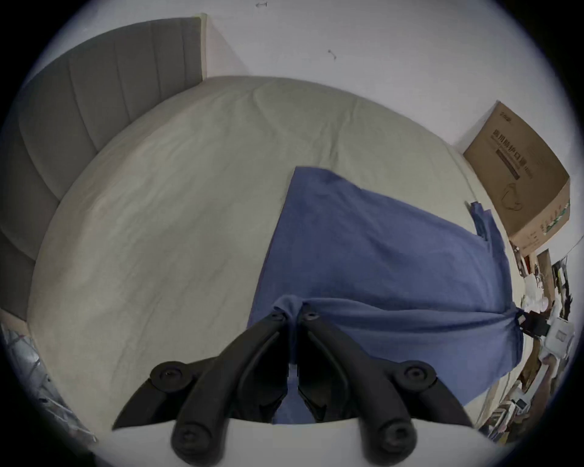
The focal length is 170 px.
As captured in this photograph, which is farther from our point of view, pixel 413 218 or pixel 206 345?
pixel 413 218

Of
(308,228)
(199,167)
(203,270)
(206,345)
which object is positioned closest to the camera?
(206,345)

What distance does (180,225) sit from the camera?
6.32 inches

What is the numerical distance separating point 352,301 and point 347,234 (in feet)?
0.241

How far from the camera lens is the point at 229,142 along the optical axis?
0.794ft

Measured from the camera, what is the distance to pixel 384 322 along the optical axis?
0.470 ft

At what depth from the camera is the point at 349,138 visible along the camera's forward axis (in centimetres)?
30.3

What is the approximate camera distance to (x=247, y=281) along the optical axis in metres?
0.145

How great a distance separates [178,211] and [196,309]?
4.35 inches

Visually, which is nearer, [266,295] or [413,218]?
[266,295]

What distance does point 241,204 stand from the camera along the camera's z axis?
184mm

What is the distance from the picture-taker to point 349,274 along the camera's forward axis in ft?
0.535

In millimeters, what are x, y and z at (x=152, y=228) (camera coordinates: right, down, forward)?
(-157, -7, 153)

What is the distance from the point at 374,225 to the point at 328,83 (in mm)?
787

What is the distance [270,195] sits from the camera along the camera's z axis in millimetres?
197

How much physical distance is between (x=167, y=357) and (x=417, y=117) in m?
1.142

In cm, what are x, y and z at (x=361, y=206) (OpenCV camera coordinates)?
(8.9, -3.6, 21.1)

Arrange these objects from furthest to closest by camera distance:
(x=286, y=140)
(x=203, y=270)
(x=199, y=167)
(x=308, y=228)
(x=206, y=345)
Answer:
1. (x=286, y=140)
2. (x=199, y=167)
3. (x=308, y=228)
4. (x=203, y=270)
5. (x=206, y=345)

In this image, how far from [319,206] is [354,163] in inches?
4.91

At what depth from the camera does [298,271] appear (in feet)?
0.515

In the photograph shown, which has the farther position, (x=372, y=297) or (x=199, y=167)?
(x=199, y=167)

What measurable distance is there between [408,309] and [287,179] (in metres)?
0.213

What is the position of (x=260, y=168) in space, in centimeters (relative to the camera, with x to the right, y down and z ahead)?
(-4.2, -8.7, 21.8)
